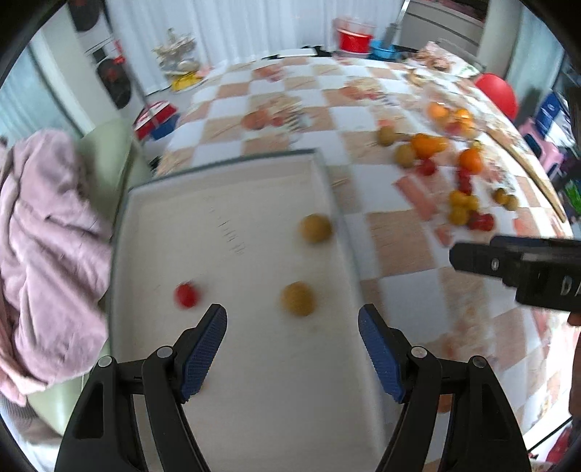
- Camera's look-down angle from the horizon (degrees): 64°
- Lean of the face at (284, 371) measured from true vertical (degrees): 87°
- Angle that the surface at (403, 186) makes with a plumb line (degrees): 90°
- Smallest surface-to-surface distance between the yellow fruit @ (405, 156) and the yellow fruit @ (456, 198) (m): 0.055 metres
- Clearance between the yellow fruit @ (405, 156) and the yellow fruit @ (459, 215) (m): 0.069 metres
